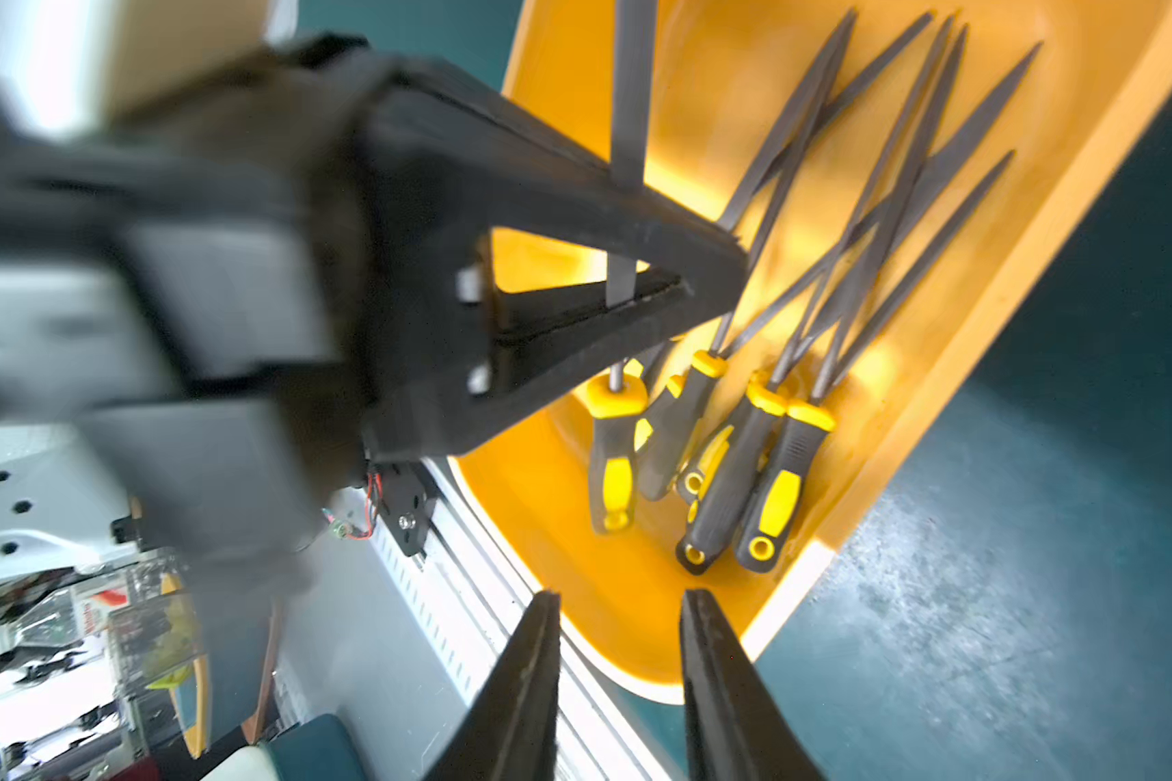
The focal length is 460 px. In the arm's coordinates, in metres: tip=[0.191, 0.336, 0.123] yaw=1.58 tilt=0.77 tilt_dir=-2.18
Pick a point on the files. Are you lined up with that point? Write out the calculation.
Files: at (722, 479)
Going straight down, the gripper lands at: (761, 503)
Gap right in the picture: about -0.015 m
Gap up in the picture: about 0.005 m
Picture right, in the arm's axes = (cos(yaw), sin(yaw)) = (cos(1.58), sin(1.58)) = (-0.009, 1.000)
Picture up, in the arm's axes = (-sin(yaw), cos(yaw)) = (-1.000, -0.009)
Move = gap right * picture right + gap up * picture up = -0.015 * (-0.009, 1.000) + 0.005 * (-1.000, -0.009) = (-0.005, -0.015) m
Target = tip + move = (0.191, 0.336) + (-0.005, -0.015) = (0.186, 0.321) m
Length of the move = sqrt((-0.005)^2 + (-0.015)^2) = 0.016 m
Lined up (within 0.02 m)? 0.016 < 0.02, so yes
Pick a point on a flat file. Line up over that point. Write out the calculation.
Flat file: at (625, 67)
Going straight down, the gripper lands at: (761, 503)
Gap right in the picture: about 0.011 m (measured in the arm's xy plane; from this camera angle, the point appears left of the landing spot)
Gap up in the picture: about 0.099 m
Picture right, in the arm's axes = (cos(yaw), sin(yaw)) = (cos(1.58), sin(1.58)) = (-0.009, 1.000)
Picture up, in the arm's axes = (-sin(yaw), cos(yaw)) = (-1.000, -0.009)
Move = gap right * picture right + gap up * picture up = 0.011 * (-0.009, 1.000) + 0.099 * (-1.000, -0.009) = (-0.099, 0.010) m
Target = tip + move = (0.191, 0.336) + (-0.099, 0.010) = (0.092, 0.346) m
Length of the move = sqrt((-0.099)^2 + 0.010^2) = 0.100 m
Lined up before the move (within 0.02 m)? 0.100 >= 0.02, so no
